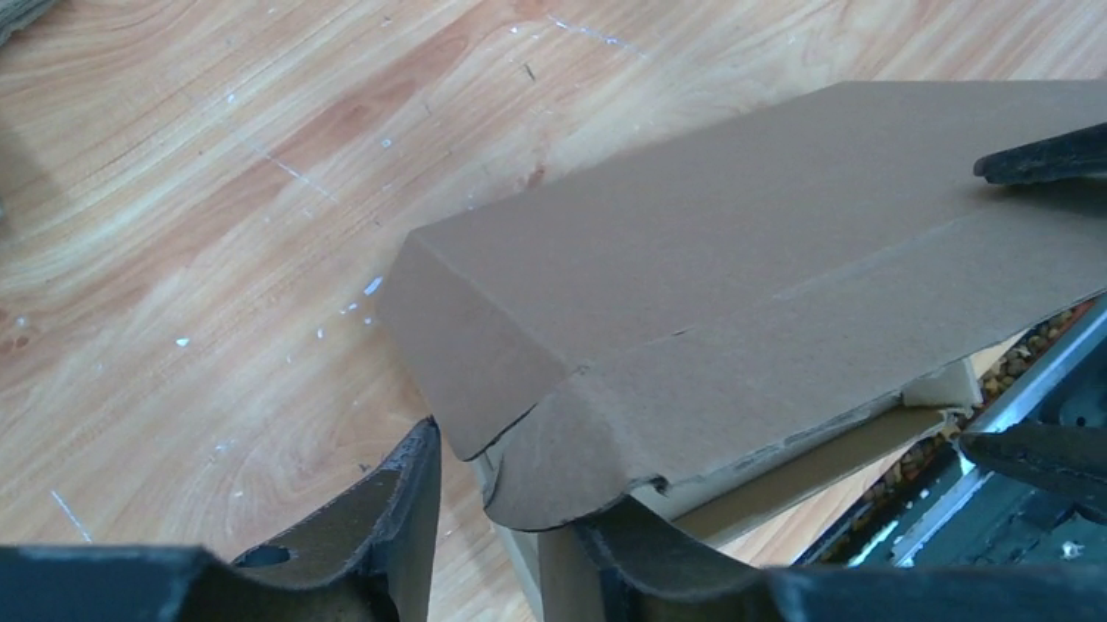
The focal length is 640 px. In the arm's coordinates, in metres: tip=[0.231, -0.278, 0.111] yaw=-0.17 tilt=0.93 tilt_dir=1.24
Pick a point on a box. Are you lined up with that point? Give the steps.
Box: at (688, 330)
Going straight down, the gripper lands at: (488, 433)
Offset right in the picture ≈ 0.029 m
Offset up in the picture ≈ 0.022 m
Picture right, in the arm's axes = (cos(yaw), sin(yaw)) = (cos(-0.17), sin(-0.17)) = (0.986, -0.169)
Picture up, in the arm's axes = (-sin(yaw), cos(yaw)) = (0.169, 0.986)
Move = offset right · picture right + offset up · picture up = 0.029 · (0.986, -0.169) + 0.022 · (0.169, 0.986) = (0.032, 0.017) m
Target = tip + move = (0.231, -0.278) + (0.032, 0.017) = (0.263, -0.261) m
Distance to move = √(0.032² + 0.017²) = 0.036 m
Lined up (within 0.02 m)? 0.036 ≥ 0.02, so no
